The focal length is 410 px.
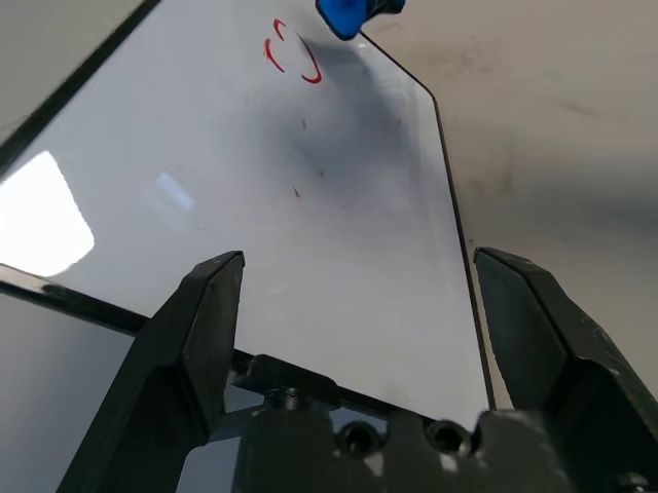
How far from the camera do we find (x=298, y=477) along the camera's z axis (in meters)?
0.054

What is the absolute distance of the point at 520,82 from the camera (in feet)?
1.248

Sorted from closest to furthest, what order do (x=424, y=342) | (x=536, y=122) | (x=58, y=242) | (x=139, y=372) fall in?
(x=139, y=372)
(x=58, y=242)
(x=424, y=342)
(x=536, y=122)

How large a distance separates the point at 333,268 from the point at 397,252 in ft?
0.156

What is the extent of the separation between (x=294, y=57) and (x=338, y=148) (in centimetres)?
7.0

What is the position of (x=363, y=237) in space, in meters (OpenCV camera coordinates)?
(0.018, -0.006, 0.220)

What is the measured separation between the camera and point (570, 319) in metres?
0.082

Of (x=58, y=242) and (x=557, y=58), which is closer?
(x=58, y=242)

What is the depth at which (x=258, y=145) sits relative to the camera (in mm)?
204

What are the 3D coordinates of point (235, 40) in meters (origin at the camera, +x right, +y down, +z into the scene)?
(-0.053, -0.118, 0.226)

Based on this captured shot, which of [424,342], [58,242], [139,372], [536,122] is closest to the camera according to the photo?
[139,372]

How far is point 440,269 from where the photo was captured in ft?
0.802

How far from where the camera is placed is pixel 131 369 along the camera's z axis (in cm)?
7.4

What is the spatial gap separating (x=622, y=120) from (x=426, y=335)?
0.891 ft

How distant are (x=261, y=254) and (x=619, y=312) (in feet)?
0.630

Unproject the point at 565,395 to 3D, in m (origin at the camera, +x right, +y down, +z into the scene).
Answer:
(0.046, 0.029, 0.079)

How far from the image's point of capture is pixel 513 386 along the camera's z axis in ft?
0.313

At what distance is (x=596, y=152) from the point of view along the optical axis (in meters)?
0.307

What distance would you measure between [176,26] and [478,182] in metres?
0.216

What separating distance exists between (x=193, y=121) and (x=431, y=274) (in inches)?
5.90

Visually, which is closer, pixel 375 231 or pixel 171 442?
pixel 171 442

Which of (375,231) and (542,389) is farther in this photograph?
(375,231)

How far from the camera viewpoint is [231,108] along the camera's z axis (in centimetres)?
20.2
